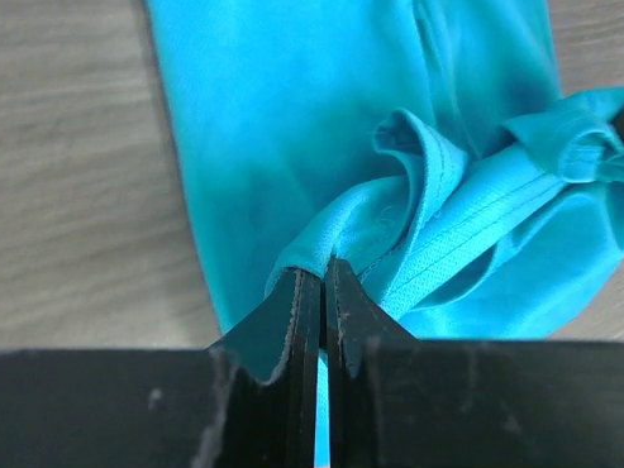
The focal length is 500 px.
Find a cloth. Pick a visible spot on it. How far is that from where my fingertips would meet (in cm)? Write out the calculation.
Where the fingertips would meet: pixel (320, 264), depth: about 14.9 cm
Cloth: pixel (353, 46), depth: about 20.9 cm
Ahead = object depth - fingertip depth = 20.9 - 14.9 = 6.0 cm
Right of the fingertips: about 1.3 cm
Down from the fingertips: about -8.5 cm
Distance = sqrt(ahead^2 + right^2 + down^2) = sqrt(6.0^2 + 1.3^2 + (-8.5)^2) = 10.5 cm
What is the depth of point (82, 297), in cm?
17.8
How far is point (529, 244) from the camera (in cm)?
21.4
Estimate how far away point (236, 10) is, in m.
0.186
